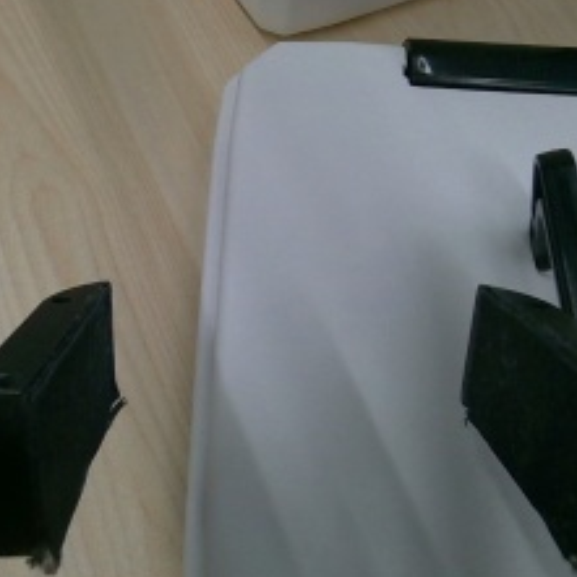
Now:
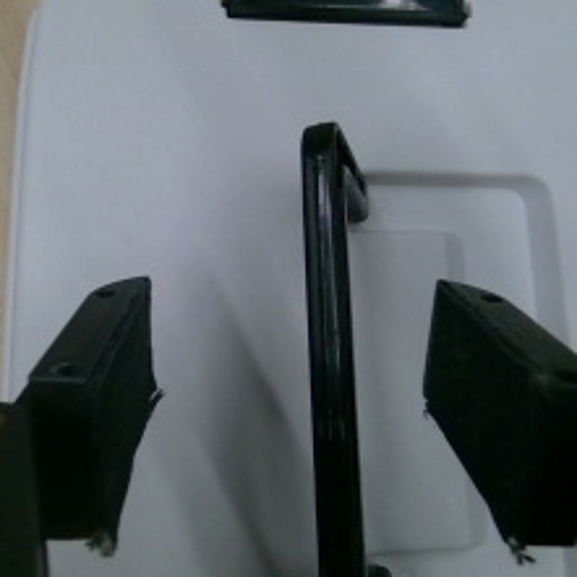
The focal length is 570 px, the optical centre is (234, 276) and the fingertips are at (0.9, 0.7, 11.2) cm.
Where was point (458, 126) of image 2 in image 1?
out of view
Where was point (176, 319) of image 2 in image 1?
[358, 362]
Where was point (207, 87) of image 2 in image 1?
[394, 144]
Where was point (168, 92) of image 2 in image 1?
[358, 148]
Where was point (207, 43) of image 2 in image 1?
[392, 108]
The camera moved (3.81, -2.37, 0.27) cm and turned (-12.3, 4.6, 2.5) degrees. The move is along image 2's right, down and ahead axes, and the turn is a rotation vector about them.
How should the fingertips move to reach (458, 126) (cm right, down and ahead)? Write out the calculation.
In image 1: out of view, so can't triangulate
Depth by eye: about 15.5 cm
Right of the camera = (x - centre x) * depth / focal length = (458 - 234) * 15.5 / 570 = 6.1 cm
Down from the camera = (y - centre y) * depth / focal length = (126 - 276) * 15.5 / 570 = -4.1 cm
Offset = (right, down, depth) - fingertips = (6.1, -4.1, 15.5) - (0.9, 0.7, 11.2) = (5.2, -4.8, 4.3) cm
Between the fingers? no
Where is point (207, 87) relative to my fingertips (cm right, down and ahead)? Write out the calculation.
In image 1: (394, 144)
Lens distortion: small
Without the rotation = (394, 144) rotated by (12.3, -4.6, -2.5) degrees = (347, 4)
Disparity in x = 347 - 207 = 140 px
Pixels from centre = 347 - 234 = 113 px
Depth = (focal length * move right - pixels from centre * move ahead) / disparity = (570 * 3.81 - 113 * 0.27) / 140 = (2171.7 - 30.51) / 140 = 2141.19 / 140 = 15.3 cm
Right of the camera = (x - centre x) * depth / focal length = (207 - 234) * 15.3 / 570 = -0.7 cm
Down from the camera = (y - centre y) * depth / focal length = (87 - 276) * 15.3 / 570 = -5.1 cm
Offset = (right, down, depth) - fingertips = (-0.7, -5.1, 15.3) - (0.9, 0.7, 11.2) = (-1.6, -5.8, 4.1) cm
Between the fingers? no
